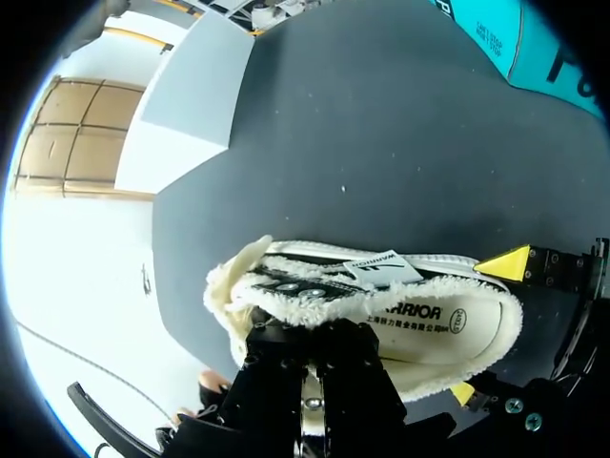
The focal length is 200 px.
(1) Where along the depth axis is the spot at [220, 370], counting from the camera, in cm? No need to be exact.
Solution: 27 cm
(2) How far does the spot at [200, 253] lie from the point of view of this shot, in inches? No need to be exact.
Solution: 11 in
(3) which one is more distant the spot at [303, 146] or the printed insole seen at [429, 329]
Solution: The spot at [303, 146]
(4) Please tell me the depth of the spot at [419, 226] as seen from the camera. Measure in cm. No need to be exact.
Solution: 14 cm
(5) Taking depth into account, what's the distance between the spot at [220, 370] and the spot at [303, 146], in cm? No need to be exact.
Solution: 37 cm
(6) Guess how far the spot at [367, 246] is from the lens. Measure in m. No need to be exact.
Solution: 0.16 m
